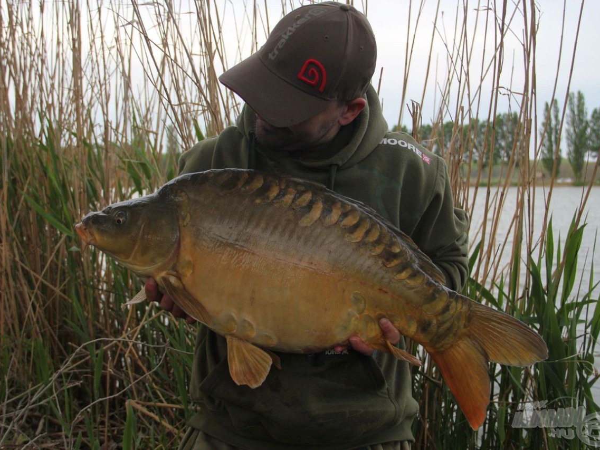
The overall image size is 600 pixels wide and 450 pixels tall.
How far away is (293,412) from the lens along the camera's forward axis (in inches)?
53.8

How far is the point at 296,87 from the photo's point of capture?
1385mm

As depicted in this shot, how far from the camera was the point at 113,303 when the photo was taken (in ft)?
9.02

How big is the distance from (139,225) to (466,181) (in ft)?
4.54

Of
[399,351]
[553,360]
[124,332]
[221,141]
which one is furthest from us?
[124,332]

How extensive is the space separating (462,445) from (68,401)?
4.91 feet

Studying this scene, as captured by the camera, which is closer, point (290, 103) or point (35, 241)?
point (290, 103)

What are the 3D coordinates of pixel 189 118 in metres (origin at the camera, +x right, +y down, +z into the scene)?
(-0.48, -0.46, 2.63)

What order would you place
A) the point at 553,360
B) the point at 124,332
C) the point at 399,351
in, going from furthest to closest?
the point at 124,332, the point at 553,360, the point at 399,351

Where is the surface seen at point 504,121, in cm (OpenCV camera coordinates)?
(88, -45, 267)

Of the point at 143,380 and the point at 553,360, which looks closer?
the point at 553,360

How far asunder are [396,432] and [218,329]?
1.72ft

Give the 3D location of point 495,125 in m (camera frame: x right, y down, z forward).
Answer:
(0.70, -0.36, 2.22)

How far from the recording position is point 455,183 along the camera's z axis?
2.22 metres

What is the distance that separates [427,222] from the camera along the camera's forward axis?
5.17 feet

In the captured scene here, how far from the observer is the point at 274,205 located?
1.36 m

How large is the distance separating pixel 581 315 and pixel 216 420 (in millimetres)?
3463

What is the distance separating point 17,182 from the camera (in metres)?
2.68

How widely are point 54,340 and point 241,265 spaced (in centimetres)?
178

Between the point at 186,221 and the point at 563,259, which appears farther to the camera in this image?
the point at 563,259

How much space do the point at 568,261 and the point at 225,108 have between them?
1.37 meters

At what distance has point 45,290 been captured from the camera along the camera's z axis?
2.72m

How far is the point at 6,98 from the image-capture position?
2639 mm
